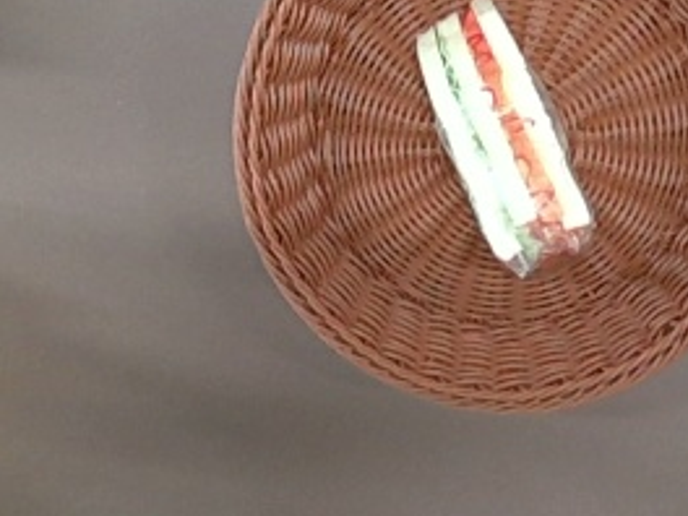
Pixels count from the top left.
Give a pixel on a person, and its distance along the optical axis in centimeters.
can't see any person
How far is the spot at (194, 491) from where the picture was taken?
66.7 cm
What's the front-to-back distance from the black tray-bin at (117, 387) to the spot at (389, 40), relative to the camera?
not in view
